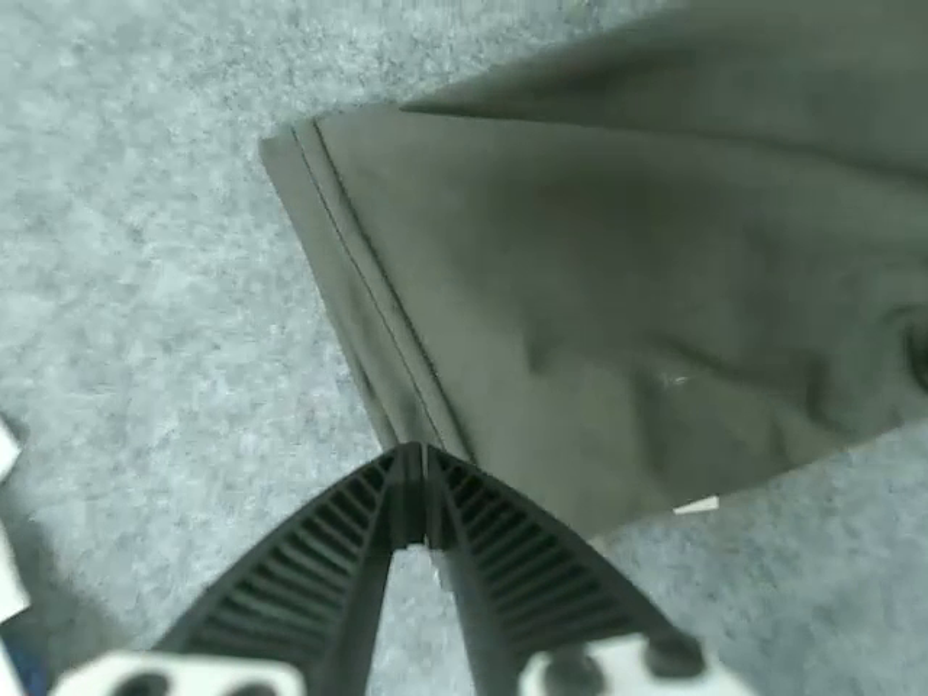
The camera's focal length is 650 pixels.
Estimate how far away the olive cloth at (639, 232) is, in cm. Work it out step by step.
True span: about 14.7 cm
Opposite edges: (583, 43), (717, 493)
Span in pixels = sqrt((717 - 583)^2 + (493 - 43)^2) = 470 px
Depth = focal length * true span / span in pixels = 650 * 14.7 / 470 = 20.3 cm
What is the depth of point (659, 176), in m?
0.203
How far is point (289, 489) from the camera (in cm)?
22.1
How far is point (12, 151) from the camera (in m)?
0.225
